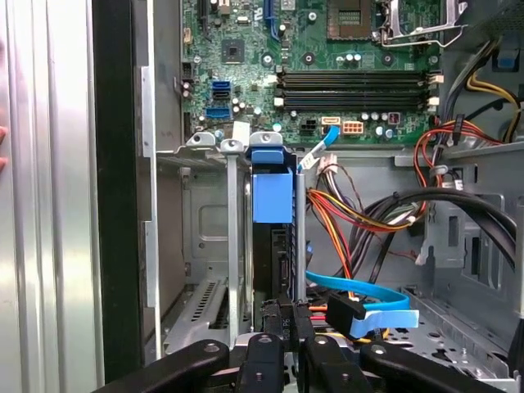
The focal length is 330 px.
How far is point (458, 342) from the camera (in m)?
0.222
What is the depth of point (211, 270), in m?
0.328
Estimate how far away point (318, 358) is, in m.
0.100
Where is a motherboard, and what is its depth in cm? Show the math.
Position in the image: (291, 67)
Edges: (182, 73), (437, 73)
Size in the image = 437 − 182 = 255 px
Actual size ≈ 23.5 cm
Distance from the camera = focal length × actual size ÷ size in the image = 330 × 23.5 ÷ 255 = 30.4 cm
